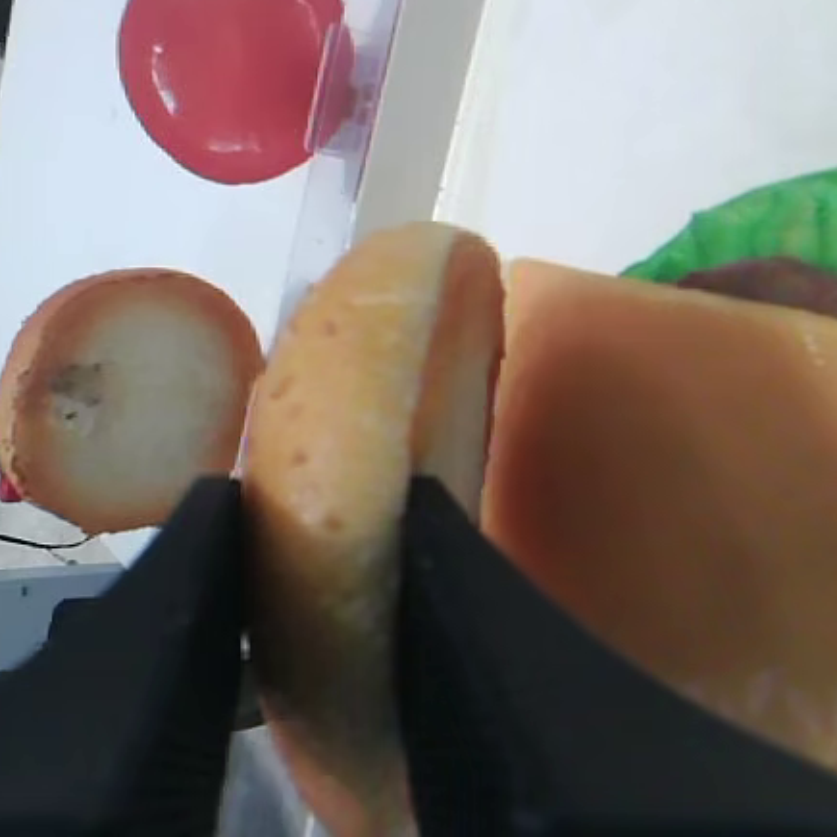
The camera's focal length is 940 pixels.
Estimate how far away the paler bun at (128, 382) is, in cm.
31.2
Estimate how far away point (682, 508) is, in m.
0.156
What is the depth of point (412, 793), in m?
0.106
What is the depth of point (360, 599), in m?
0.104
